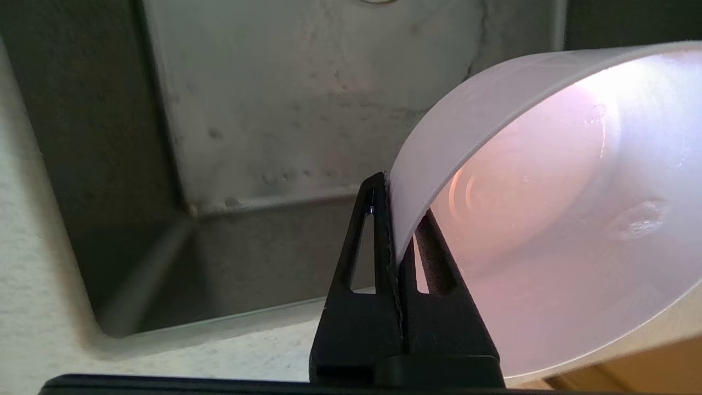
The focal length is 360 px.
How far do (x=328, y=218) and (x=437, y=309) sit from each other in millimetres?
290

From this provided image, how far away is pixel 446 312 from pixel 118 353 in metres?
0.221

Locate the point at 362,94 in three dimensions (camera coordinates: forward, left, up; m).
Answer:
(0.415, -0.011, 0.126)

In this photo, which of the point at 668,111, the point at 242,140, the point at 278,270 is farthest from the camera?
the point at 242,140

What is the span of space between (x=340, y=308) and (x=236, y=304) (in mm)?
191

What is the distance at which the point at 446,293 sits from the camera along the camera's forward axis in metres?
0.089

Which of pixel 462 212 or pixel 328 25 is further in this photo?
pixel 328 25

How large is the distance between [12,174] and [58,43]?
0.090 m

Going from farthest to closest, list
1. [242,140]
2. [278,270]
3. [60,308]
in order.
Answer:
[242,140] > [278,270] > [60,308]

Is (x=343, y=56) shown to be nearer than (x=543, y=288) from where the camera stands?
No

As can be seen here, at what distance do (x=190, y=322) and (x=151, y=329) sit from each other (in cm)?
2.5

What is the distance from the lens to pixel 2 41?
0.168m

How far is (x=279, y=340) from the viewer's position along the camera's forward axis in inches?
9.38

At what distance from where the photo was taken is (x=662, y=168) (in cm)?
13.7

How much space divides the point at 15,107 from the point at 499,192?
231 millimetres

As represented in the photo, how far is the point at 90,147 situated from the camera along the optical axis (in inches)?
9.06

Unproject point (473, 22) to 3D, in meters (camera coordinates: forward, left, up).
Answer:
(0.433, -0.147, 0.220)

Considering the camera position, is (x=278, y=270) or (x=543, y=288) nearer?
(x=543, y=288)

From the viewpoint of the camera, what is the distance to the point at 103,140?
247mm

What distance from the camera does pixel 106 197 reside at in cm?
24.0

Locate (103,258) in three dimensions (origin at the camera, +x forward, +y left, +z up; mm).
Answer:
(229, 162, -36)

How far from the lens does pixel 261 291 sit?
0.262 meters

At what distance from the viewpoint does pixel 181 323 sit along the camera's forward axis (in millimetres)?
235
